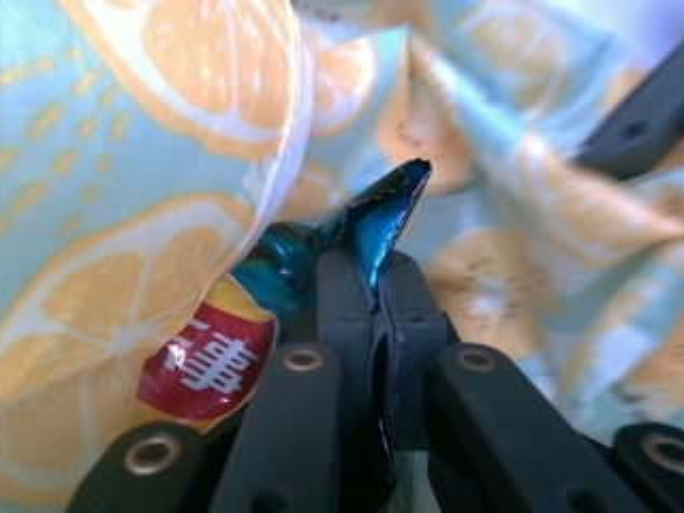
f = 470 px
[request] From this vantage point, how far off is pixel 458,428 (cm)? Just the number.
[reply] 6.6
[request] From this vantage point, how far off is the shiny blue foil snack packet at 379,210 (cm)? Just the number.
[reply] 10.9
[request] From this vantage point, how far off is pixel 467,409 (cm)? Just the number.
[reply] 6.3
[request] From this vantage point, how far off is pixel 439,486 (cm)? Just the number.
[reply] 7.6
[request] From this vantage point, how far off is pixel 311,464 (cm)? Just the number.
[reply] 5.3
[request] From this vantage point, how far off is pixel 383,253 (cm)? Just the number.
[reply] 10.1
